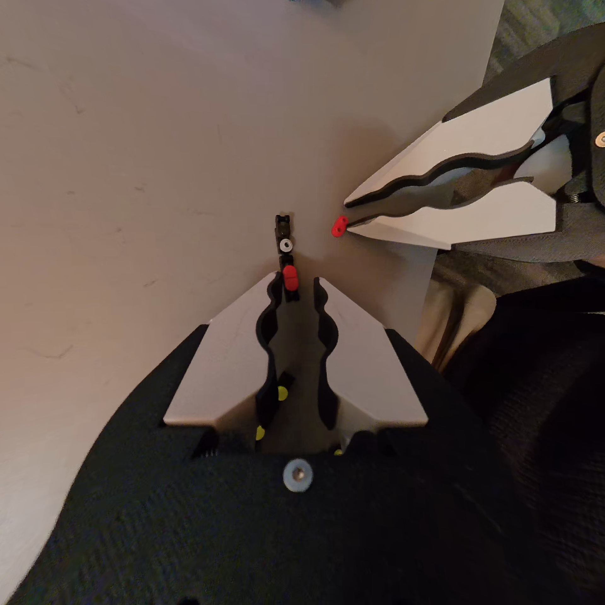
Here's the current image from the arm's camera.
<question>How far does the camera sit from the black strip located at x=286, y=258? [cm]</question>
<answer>Roughly 15.7 centimeters from the viewpoint.</answer>
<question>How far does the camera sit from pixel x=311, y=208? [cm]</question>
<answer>Roughly 17.2 centimeters from the viewpoint.</answer>
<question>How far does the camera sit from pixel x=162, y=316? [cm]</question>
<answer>Roughly 13.7 centimeters from the viewpoint.</answer>
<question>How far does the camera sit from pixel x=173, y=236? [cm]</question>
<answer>Roughly 14.1 centimeters from the viewpoint.</answer>
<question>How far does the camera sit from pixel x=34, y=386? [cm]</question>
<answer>Roughly 11.6 centimeters from the viewpoint.</answer>
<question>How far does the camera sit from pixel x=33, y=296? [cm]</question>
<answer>Roughly 11.8 centimeters from the viewpoint.</answer>
